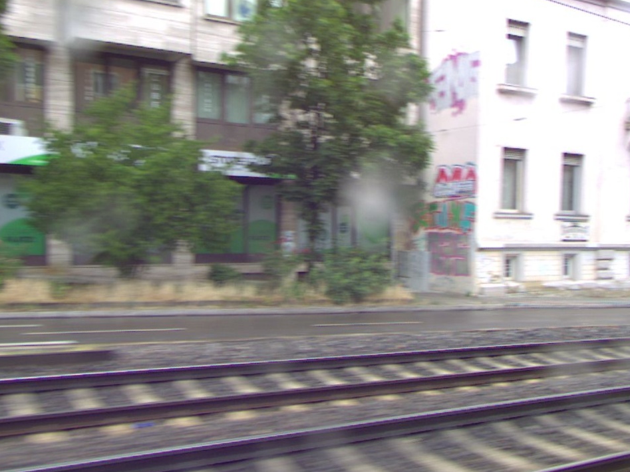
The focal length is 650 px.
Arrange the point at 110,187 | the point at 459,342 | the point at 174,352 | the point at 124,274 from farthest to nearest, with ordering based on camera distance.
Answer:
the point at 124,274, the point at 110,187, the point at 459,342, the point at 174,352

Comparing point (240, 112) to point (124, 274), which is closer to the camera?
point (124, 274)

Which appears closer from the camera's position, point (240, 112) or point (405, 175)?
point (240, 112)

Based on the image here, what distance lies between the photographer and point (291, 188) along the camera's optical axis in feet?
63.1

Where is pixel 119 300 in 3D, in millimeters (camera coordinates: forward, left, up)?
(14605, 4484, -1424)

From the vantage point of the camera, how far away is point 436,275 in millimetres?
24649

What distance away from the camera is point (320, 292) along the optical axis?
58.9 feet

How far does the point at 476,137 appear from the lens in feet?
75.9

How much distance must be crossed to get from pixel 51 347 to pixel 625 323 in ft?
38.5

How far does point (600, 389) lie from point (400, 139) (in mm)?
11522

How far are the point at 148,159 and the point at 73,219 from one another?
216 cm

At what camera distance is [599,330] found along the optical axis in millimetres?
12790

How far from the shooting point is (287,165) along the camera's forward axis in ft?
73.7

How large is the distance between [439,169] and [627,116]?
27.3ft

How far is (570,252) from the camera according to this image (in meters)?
26.1

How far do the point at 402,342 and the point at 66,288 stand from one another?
8.10m

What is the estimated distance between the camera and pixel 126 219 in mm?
14917

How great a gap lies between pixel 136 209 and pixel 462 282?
41.6 ft

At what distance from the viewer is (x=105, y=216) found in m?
14.9

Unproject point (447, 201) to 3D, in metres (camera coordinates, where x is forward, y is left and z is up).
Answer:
(24.14, -4.73, 1.16)

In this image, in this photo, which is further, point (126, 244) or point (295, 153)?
point (295, 153)

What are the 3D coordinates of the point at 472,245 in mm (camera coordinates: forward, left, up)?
(23253, -5424, -345)

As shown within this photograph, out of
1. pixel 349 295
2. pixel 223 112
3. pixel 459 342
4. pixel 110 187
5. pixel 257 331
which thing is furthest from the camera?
pixel 223 112
